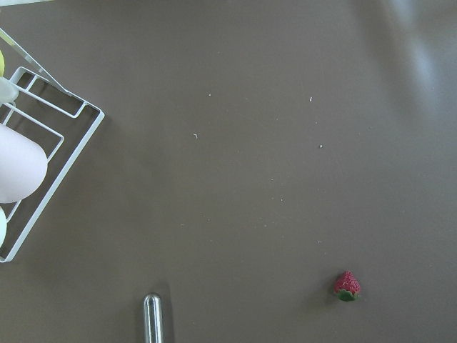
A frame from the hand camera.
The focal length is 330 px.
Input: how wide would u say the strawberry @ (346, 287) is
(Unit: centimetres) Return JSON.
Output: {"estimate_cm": 3.2}
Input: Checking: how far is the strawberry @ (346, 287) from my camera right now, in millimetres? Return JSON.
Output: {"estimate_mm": 418}
